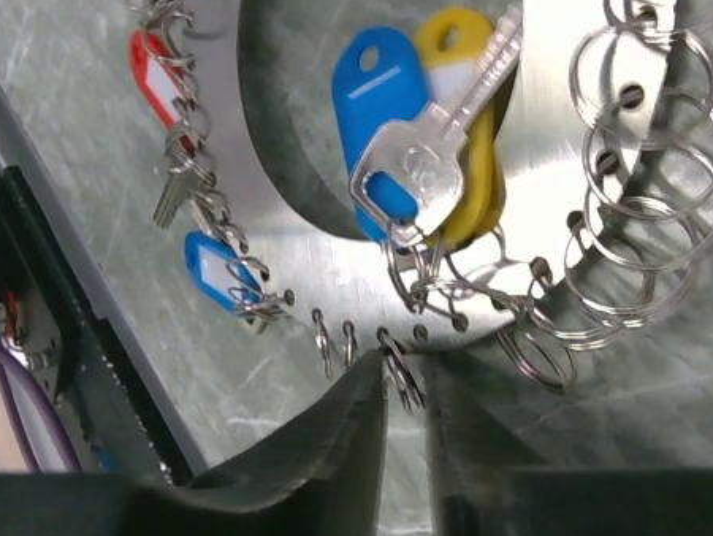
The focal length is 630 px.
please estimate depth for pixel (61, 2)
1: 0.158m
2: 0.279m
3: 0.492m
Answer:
2: 0.279m
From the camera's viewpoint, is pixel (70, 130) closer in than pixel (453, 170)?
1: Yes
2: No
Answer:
2: No
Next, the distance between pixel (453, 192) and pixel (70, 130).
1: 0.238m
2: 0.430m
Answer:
1: 0.238m
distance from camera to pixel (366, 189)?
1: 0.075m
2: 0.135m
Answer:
2: 0.135m
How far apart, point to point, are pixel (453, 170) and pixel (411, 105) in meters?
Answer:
0.019m.
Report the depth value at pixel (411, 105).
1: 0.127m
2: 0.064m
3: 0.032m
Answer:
1: 0.127m
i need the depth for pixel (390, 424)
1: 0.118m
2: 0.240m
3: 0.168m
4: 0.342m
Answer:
3: 0.168m
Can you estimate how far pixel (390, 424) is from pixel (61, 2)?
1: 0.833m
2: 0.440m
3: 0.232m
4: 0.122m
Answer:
3: 0.232m
